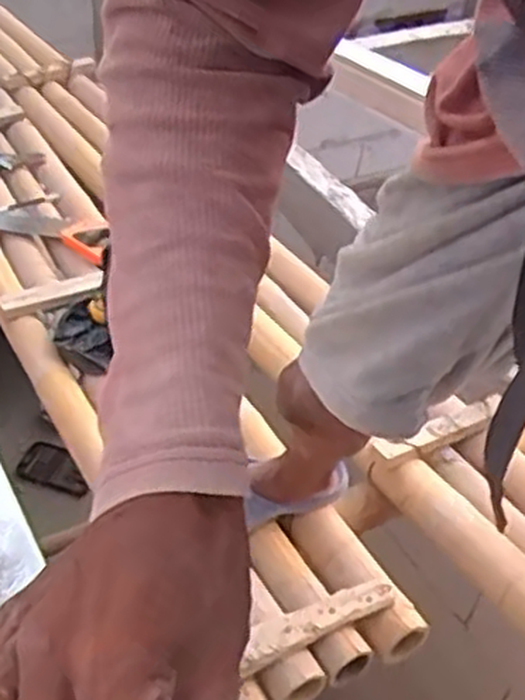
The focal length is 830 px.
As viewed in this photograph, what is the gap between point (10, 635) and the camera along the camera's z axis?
0.919ft

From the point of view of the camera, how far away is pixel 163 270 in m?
0.340

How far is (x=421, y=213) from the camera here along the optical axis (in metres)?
0.501

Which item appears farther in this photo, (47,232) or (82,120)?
(82,120)

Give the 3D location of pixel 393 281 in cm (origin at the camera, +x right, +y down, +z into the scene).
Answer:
(8.1, -4.3, 52.9)

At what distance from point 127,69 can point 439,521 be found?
0.991 m

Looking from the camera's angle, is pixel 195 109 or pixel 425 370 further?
pixel 425 370

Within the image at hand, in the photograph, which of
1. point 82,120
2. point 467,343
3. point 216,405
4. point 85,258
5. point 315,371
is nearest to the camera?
point 216,405

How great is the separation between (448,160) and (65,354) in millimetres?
1042

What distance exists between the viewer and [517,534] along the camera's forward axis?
120.7cm

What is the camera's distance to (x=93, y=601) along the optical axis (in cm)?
26.9

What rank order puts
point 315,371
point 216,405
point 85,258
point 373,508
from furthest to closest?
point 85,258
point 373,508
point 315,371
point 216,405

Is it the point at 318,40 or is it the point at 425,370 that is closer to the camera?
the point at 318,40

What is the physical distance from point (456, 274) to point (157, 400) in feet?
0.678

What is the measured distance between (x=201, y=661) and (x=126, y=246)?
6.72 inches

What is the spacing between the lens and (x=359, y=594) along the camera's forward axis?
1076 mm

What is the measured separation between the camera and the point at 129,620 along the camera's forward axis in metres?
0.260

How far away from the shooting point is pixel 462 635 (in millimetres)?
1990

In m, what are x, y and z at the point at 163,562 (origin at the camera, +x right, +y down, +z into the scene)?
(-0.034, 0.072, 0.281)

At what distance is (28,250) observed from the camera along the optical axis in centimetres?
158.4

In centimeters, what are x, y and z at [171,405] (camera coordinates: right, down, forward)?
(-3.5, 2.1, 31.9)

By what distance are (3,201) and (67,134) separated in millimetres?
354

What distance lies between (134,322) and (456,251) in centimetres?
20.1
